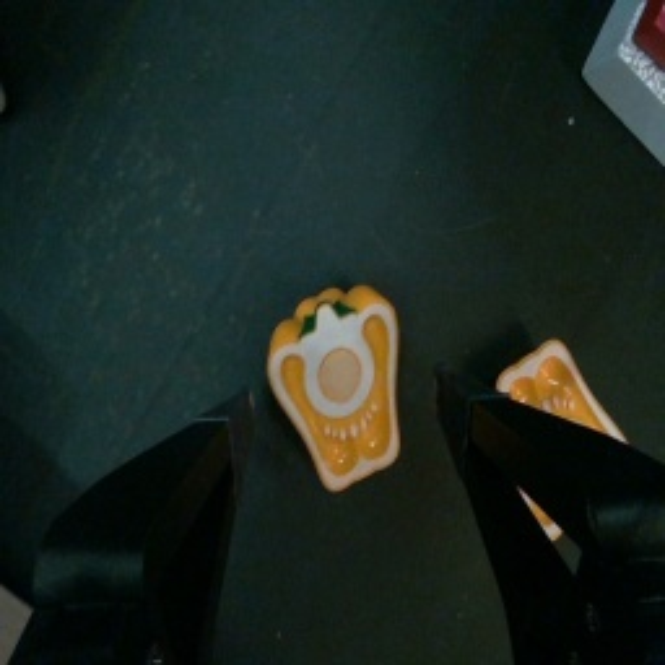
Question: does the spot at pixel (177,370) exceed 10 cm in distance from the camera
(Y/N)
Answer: Y

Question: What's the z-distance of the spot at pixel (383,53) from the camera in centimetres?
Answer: 16.3

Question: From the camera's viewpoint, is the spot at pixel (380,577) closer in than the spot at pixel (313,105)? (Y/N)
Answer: N

